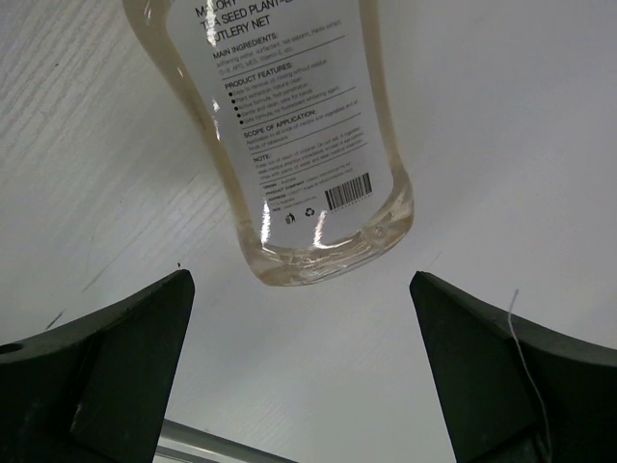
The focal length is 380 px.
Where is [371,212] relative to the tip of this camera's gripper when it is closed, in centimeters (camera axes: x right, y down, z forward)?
(3.0, -3.0, 2.4)

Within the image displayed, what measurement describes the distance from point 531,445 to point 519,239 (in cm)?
22.9

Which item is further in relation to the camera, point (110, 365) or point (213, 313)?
point (213, 313)

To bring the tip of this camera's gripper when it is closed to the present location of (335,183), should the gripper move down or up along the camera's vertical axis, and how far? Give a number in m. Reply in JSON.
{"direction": "up", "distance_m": 0.041}

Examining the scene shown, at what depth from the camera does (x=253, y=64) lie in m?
0.13

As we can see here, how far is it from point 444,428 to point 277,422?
0.18m

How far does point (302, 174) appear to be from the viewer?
0.15 metres

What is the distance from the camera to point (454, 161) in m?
0.23

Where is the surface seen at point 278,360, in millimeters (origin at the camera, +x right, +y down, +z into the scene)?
(-23, 88, 265)

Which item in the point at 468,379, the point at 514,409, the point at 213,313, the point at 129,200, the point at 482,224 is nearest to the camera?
the point at 514,409

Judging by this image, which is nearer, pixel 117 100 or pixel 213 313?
pixel 117 100

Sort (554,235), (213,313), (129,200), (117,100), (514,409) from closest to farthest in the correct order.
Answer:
(514,409) → (117,100) → (129,200) → (213,313) → (554,235)

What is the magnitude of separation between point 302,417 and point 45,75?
10.99 inches

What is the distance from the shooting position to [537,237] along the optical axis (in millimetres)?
277

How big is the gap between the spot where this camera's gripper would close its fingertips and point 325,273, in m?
0.04

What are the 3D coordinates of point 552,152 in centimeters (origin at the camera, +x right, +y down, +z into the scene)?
(15.9, -5.4, 24.4)

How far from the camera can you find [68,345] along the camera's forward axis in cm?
7.8

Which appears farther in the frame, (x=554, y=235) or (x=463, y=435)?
(x=554, y=235)

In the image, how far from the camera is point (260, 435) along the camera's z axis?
29.9 centimetres

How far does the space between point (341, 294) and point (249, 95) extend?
0.510 feet

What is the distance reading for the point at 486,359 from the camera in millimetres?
93

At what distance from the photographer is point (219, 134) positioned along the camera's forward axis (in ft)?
0.46

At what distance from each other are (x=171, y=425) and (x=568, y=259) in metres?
0.33

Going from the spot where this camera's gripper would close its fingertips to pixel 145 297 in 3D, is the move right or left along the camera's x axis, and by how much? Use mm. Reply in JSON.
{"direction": "left", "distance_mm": 48}

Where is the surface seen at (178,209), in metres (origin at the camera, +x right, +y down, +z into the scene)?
(-0.069, -0.013, 0.196)

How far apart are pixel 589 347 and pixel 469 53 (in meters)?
0.17

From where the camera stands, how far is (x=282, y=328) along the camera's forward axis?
25.3cm
